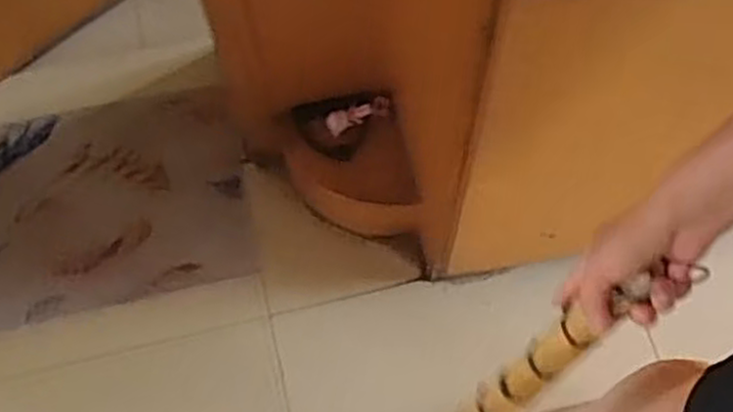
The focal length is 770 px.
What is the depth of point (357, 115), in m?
1.192
